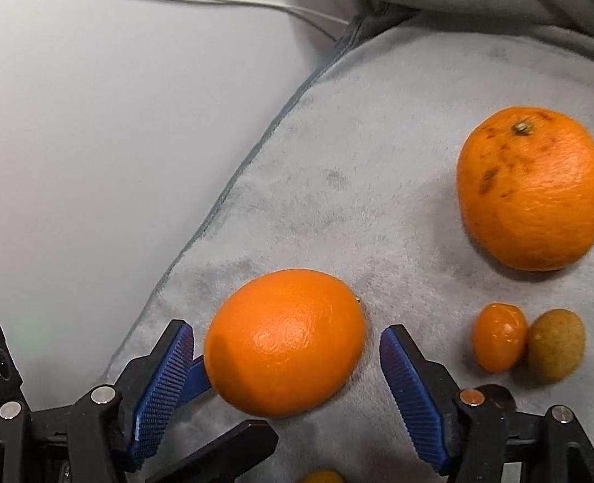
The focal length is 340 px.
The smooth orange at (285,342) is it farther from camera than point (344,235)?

nope

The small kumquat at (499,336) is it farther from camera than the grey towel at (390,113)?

nope

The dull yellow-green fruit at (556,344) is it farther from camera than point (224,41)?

nope

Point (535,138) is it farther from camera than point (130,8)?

nope

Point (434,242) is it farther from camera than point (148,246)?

nope

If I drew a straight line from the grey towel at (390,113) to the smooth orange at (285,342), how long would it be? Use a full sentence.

Measured point to point, the grey towel at (390,113) and the smooth orange at (285,342) are 16.3 cm apart.

